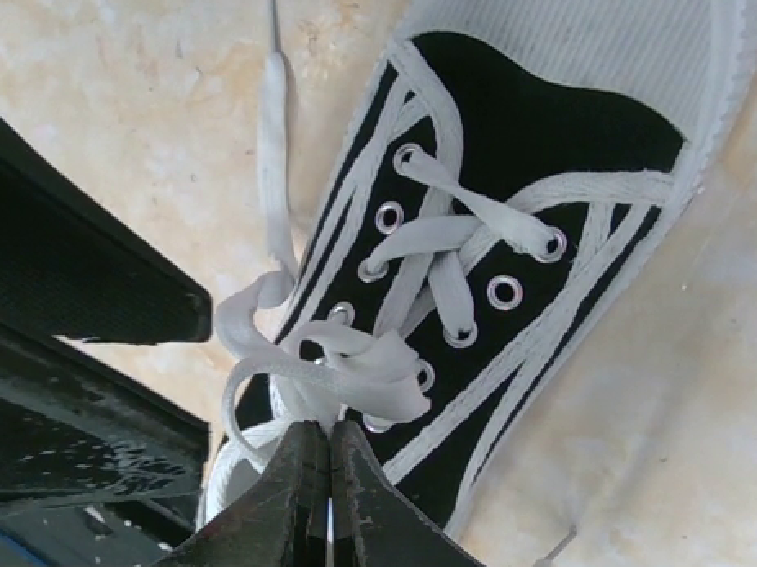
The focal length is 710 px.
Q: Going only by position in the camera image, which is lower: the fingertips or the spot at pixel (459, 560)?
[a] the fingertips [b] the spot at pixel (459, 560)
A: [b] the spot at pixel (459, 560)
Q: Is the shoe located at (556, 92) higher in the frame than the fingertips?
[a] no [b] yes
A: [b] yes
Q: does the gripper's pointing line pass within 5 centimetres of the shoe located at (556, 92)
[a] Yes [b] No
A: [b] No
